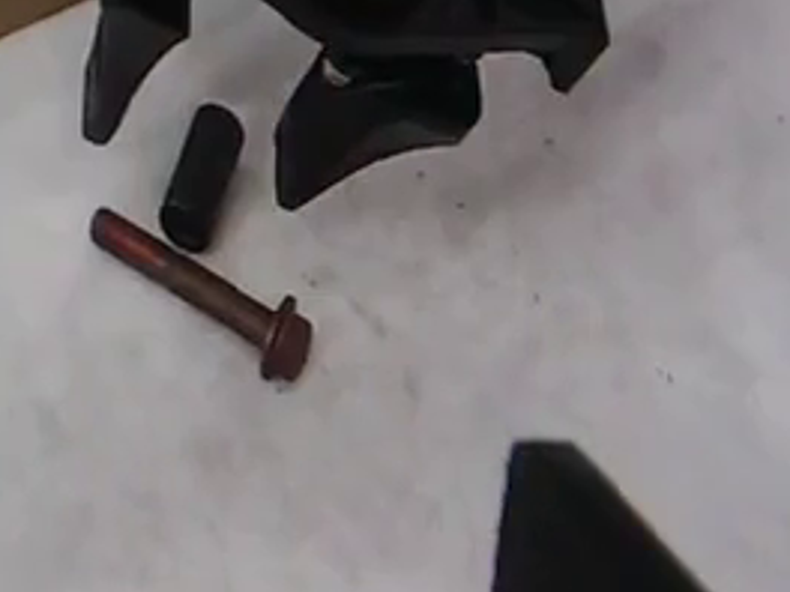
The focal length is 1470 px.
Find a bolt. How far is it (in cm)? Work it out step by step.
Location: (279, 333)
Endpoints: (127, 218), (307, 361)
Span in the image = √((307 − 127)² + (361 − 218)²) = 230 px
Real span ≈ 6.2 cm
Depth = focal length × real span ÷ span in the image = 1470 × 6.2 ÷ 230 = 39.6 cm
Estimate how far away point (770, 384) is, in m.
0.380
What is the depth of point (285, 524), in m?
0.355
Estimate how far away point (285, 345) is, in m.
0.373
